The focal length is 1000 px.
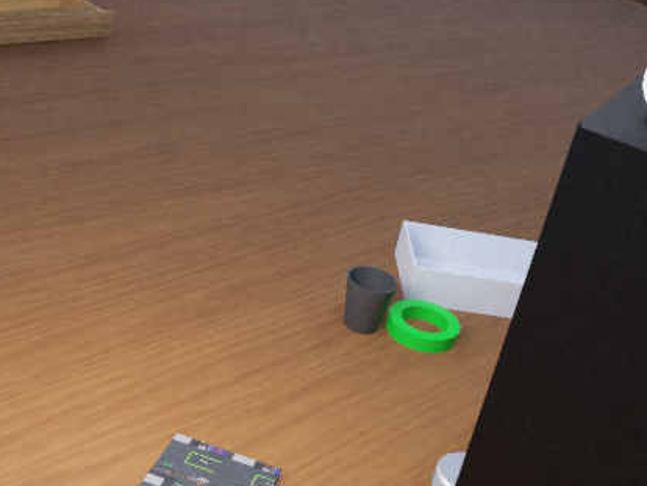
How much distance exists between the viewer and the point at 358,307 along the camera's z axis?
4.924 feet

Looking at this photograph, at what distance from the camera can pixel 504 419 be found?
770mm

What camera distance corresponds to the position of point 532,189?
7.174ft

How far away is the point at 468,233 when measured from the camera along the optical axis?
1770 mm

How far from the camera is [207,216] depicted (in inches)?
69.68
